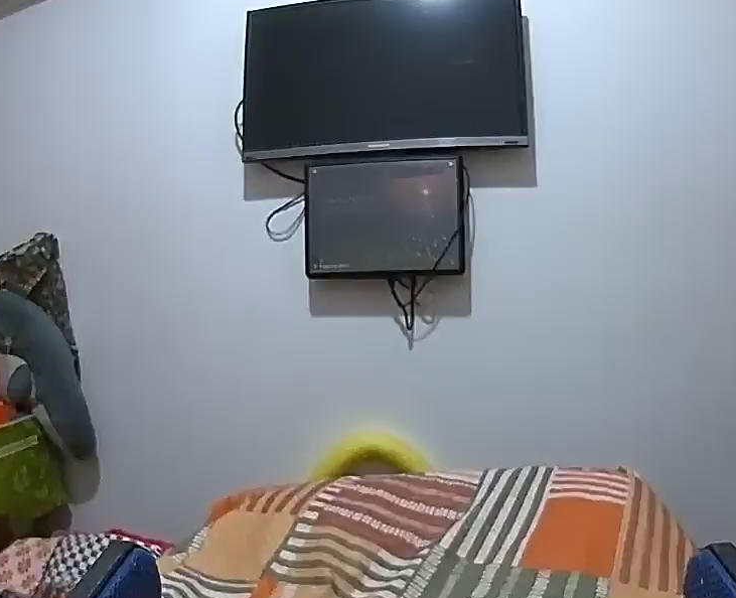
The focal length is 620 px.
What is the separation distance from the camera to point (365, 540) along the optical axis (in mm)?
730

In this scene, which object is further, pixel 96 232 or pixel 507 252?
pixel 96 232

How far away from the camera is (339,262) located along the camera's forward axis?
59.30 inches

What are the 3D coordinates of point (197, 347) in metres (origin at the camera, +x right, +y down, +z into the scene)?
(-0.468, 0.126, 1.666)

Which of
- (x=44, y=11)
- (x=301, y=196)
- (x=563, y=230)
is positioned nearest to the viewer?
(x=563, y=230)

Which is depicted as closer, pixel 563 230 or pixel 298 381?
pixel 563 230

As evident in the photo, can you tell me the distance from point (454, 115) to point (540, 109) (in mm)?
227

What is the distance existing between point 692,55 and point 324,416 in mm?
1375

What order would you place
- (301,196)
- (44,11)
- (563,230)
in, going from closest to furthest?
(563,230) → (301,196) → (44,11)

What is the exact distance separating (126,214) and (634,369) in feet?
4.754

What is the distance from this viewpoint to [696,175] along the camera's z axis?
4.625 feet

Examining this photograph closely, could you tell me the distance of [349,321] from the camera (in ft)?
5.200

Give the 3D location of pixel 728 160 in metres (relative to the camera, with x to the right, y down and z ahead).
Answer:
(0.915, -0.386, 1.391)

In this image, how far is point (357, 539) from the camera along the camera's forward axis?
2.389 feet

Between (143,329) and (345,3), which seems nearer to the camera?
(345,3)

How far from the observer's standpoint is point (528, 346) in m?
1.500

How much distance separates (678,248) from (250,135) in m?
1.118

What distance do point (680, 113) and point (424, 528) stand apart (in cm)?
125.4

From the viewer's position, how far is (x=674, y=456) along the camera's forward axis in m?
1.428

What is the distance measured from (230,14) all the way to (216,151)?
1.371ft

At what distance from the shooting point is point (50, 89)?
176.6cm

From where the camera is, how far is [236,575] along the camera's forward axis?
2.258 ft

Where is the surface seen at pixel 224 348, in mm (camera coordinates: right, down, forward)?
(-390, 129, 1651)
